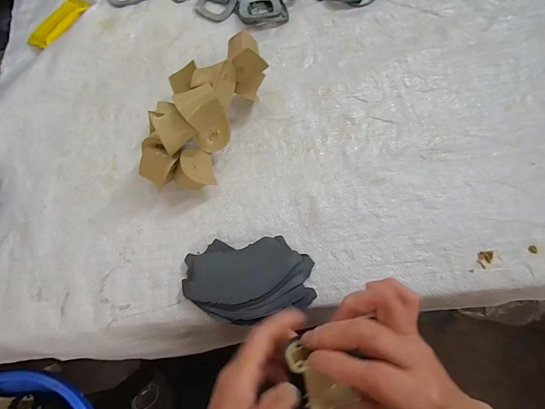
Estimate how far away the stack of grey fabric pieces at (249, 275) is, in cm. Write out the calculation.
Edge pixels: (182, 283), (310, 275)
True size ≈ 13.6 cm
Size in the image = √((310 − 182)² + (283 − 275)²) = 128 px
Focal length ≈ 310 px
Distance from the camera = focal length × true size / size in the image = 310 × 13.6 / 128 = 32.9 cm
